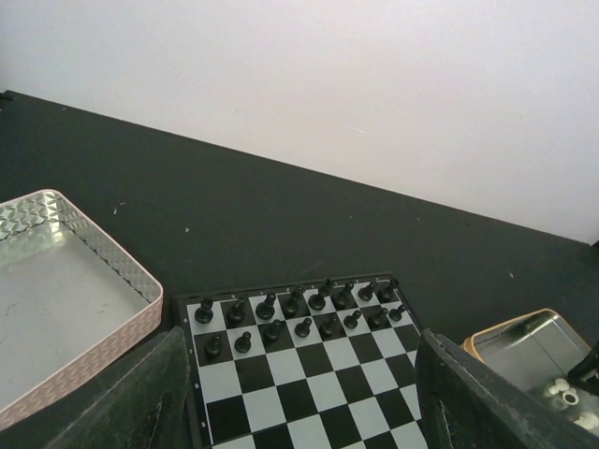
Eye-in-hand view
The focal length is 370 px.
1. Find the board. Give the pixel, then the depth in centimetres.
(x=309, y=374), 34.9 cm
